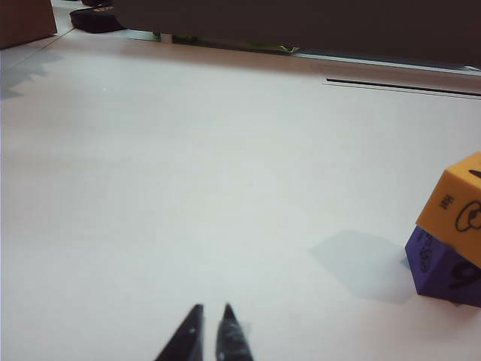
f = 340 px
Question: Distance from the end of the fingers to the yellow block located at (449, 216), please. In cm, please. Number only.
Answer: 20.2

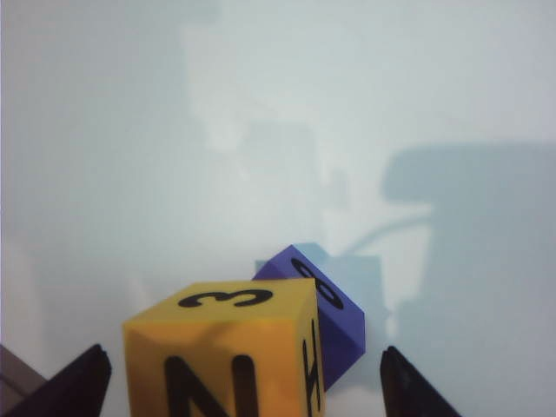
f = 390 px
Question: Distance from the end of the fingers to the purple letter block located at (340, 317), please. In cm, please. Number only.
Answer: 7.7

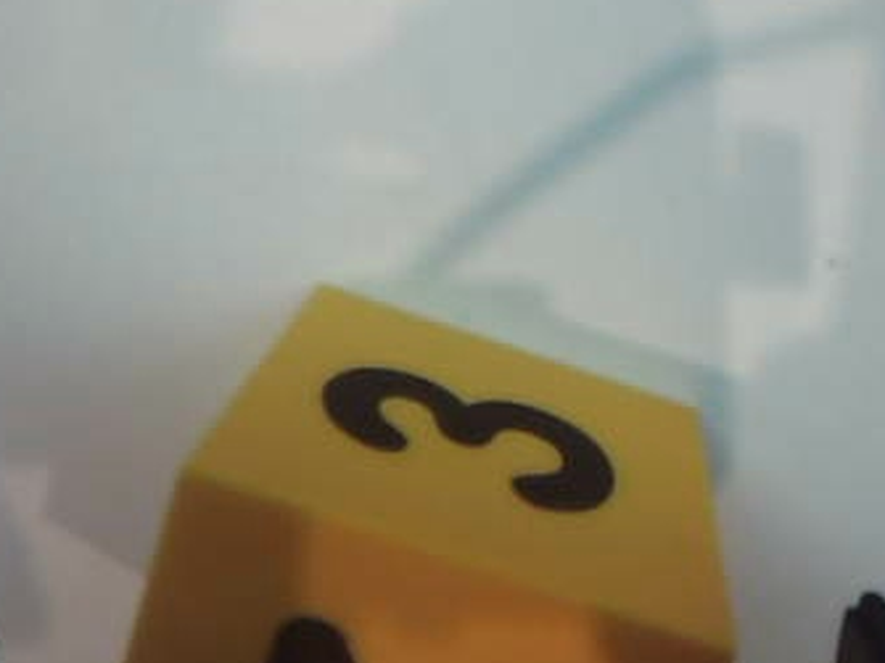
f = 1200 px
Question: Distance from the end of the fingers to the yellow letter block, please. In cm, please. Number only.
Answer: 0.6

